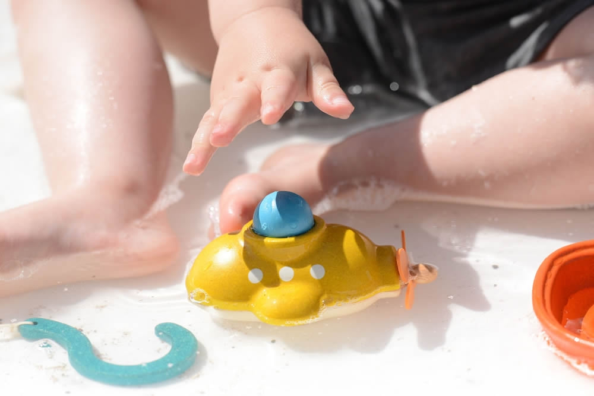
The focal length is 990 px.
- Along its longest axis, how long is the curved teal toy at (116, 371) in m?
- around 0.103 metres
- Figure out the length of the toy bath toy at (298, 268). I need it in m.
- around 0.148 metres
- For a two-finger grasp, how wide is the toy bath toy at (298, 268) in m?
- around 0.077 metres
- i need the depth for the toy bath toy at (298, 268)
I need it in m.
- around 0.593 metres
- How far off is the curved teal toy at (116, 371) from the toy bath toy at (298, 268) in m?
- around 0.122 metres
- Check whether the curved teal toy at (116, 371) measures more than 0.018 metres from side to side. Answer yes or no.
- yes
